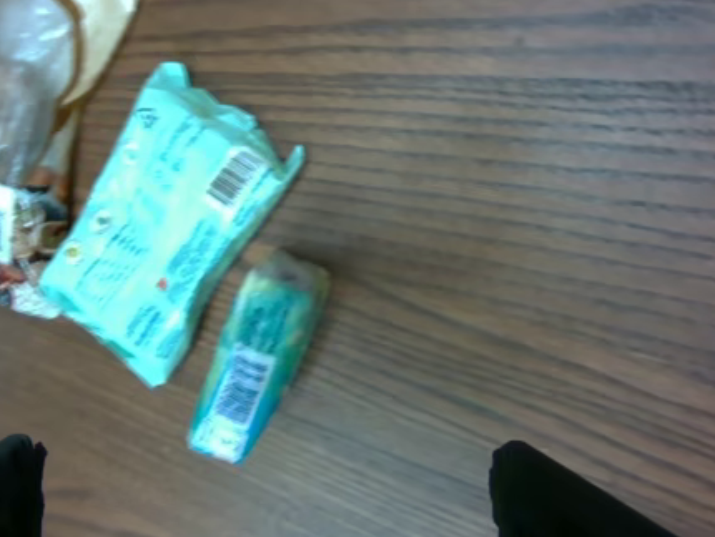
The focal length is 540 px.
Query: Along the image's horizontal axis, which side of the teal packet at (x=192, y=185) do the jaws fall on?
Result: right
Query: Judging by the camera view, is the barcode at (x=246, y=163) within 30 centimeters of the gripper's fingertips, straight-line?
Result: yes
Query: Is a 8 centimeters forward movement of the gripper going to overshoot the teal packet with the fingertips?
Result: no
